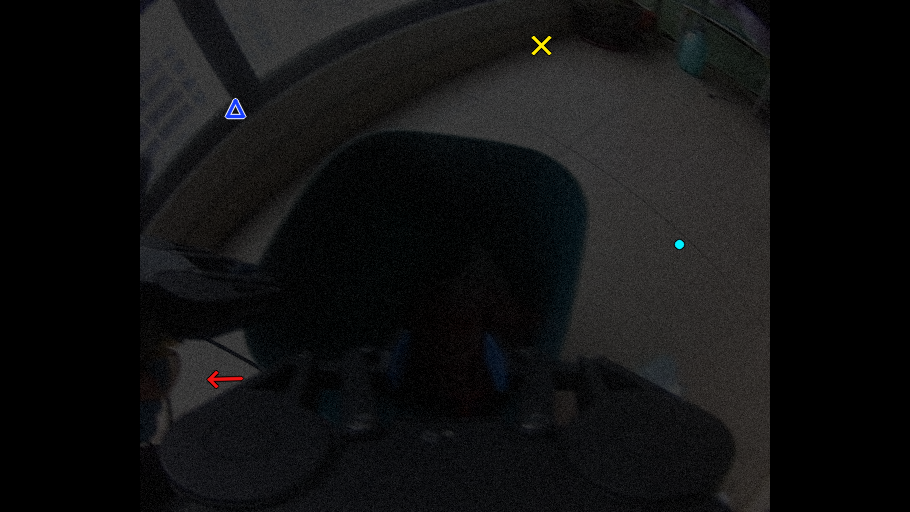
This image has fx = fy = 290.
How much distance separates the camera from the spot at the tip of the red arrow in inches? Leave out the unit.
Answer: 18.5
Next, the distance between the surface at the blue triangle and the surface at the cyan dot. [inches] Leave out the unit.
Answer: 41.8
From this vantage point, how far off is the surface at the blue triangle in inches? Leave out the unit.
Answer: 20.7
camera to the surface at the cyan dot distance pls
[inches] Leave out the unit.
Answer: 16.7
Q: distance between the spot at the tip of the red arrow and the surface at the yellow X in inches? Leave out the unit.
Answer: 60.6
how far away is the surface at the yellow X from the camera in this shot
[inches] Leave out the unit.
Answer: 35.0
